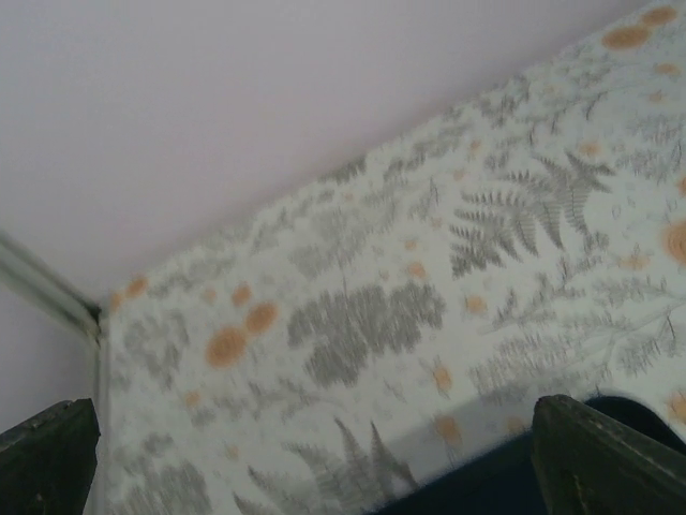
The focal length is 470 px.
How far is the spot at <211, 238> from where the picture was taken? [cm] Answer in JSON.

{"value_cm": 50.2}

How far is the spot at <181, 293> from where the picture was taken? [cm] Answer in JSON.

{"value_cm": 46.3}

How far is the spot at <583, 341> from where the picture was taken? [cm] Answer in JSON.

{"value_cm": 31.3}

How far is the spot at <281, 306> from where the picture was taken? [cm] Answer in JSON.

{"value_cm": 41.2}

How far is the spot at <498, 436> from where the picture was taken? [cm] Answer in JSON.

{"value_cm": 29.4}

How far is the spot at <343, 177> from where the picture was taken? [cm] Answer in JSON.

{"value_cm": 49.3}

